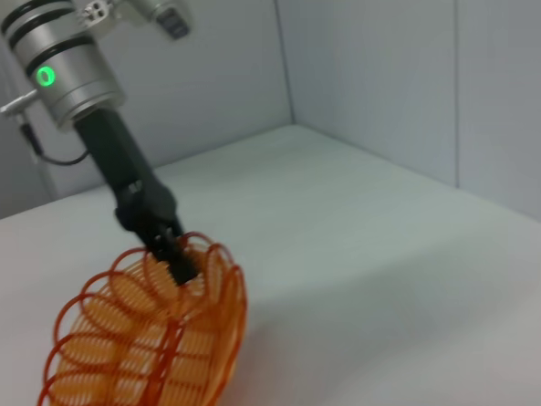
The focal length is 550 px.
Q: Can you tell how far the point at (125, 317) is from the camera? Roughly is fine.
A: 43cm
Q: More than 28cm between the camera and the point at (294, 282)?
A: yes
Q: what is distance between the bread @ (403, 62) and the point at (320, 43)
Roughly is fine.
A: no bread in this image
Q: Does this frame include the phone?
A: no
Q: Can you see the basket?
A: yes
